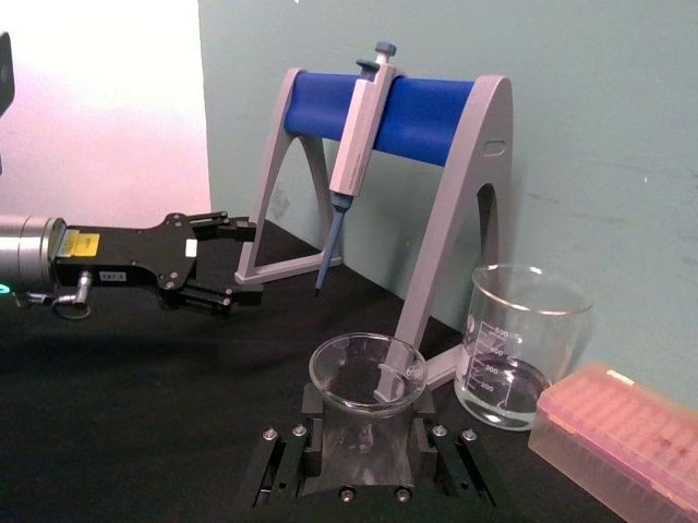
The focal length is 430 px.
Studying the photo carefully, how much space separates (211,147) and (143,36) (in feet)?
0.857

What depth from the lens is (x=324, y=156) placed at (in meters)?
0.575

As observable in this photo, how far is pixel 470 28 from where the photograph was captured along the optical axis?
0.423 meters

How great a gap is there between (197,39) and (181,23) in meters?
0.044

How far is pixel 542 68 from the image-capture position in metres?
0.375

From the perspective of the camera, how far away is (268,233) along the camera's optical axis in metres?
0.778

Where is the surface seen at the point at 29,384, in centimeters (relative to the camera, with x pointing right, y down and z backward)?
(-27.5, 10.7, -37.0)

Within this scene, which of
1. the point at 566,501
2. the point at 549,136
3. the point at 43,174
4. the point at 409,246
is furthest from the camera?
the point at 43,174

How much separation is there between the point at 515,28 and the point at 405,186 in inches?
8.21

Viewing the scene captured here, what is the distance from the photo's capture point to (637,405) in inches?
12.67

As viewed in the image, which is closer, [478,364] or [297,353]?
[478,364]

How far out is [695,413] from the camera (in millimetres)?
318

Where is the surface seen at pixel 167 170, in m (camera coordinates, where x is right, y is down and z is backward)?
(-0.423, -0.216, -1.011)

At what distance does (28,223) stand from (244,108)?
2.006 ft

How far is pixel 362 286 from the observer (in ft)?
1.976

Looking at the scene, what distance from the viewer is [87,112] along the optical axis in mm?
881

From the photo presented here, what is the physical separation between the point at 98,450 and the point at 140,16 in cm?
88.3

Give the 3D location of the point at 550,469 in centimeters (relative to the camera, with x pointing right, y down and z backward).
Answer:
(15.7, 16.0, -32.8)

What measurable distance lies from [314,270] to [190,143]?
0.578m

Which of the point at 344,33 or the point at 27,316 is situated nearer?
the point at 27,316

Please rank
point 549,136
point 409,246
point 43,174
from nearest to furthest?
point 549,136, point 409,246, point 43,174

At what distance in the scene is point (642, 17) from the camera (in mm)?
311

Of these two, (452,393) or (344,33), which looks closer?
(452,393)
